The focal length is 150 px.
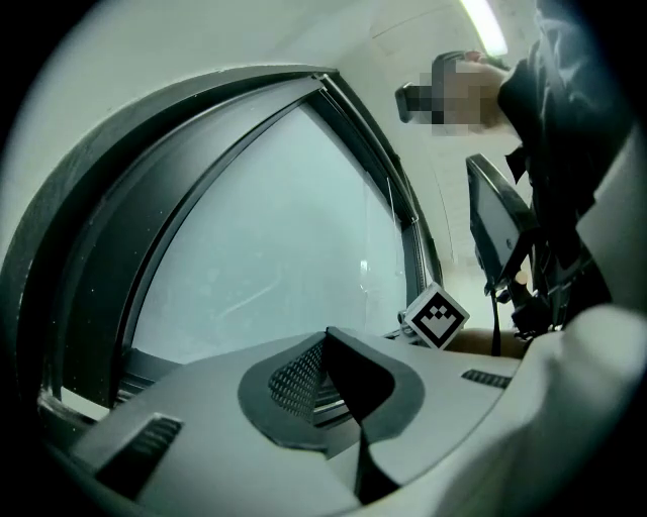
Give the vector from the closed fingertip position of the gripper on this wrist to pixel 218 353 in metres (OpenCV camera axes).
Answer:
(-0.124, 0.053, 0.022)

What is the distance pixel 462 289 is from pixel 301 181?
13.553ft

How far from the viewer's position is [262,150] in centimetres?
23.4

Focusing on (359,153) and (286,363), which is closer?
(286,363)

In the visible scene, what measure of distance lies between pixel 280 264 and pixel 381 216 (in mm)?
539

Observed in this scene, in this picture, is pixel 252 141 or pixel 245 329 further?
pixel 252 141

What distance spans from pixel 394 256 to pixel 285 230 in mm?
543

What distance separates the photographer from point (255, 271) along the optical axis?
0.623ft

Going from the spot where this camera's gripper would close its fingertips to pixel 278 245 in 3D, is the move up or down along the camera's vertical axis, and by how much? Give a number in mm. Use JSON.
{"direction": "up", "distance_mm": 72}

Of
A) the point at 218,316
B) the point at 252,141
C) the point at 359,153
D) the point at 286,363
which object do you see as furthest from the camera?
the point at 359,153

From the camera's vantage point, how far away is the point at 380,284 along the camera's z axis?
46.6cm

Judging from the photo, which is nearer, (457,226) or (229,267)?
(229,267)

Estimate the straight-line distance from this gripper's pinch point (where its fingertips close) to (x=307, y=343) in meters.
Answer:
0.030

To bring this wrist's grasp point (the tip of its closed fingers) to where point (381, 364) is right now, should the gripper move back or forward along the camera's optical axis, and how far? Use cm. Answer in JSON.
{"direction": "back", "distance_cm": 4.9}

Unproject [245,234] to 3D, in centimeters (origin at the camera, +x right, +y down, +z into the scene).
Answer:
(-10.6, -3.1, 18.9)

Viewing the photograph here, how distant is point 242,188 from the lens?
0.196 meters

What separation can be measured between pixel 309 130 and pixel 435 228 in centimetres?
262.5

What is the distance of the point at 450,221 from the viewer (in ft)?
6.852

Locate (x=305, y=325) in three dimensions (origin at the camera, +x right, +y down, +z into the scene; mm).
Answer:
(-30, 108, 229)

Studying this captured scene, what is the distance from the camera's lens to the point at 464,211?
189.9 cm

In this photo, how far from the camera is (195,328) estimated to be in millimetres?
122

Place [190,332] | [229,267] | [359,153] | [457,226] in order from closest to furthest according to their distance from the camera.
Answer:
[190,332]
[229,267]
[359,153]
[457,226]

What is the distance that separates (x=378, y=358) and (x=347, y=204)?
405 mm

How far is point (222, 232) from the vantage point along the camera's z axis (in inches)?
6.60

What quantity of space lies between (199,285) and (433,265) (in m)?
3.254

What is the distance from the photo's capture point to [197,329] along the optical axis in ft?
0.406

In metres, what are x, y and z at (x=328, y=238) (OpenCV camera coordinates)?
(0.007, -0.040, 0.319)
